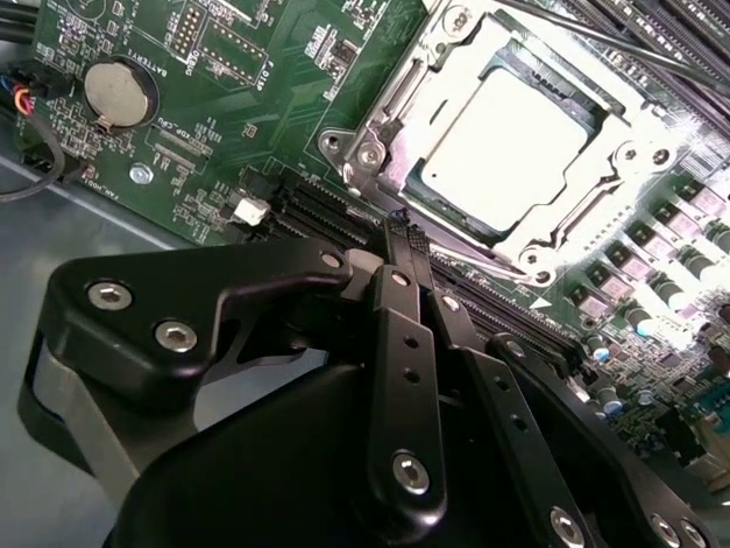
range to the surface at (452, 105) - 0.141 meters
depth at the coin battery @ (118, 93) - 0.144 meters
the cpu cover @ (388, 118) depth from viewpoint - 0.144 meters
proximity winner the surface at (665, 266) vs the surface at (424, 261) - The surface at (424, 261)
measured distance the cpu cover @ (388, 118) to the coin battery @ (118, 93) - 0.086 meters
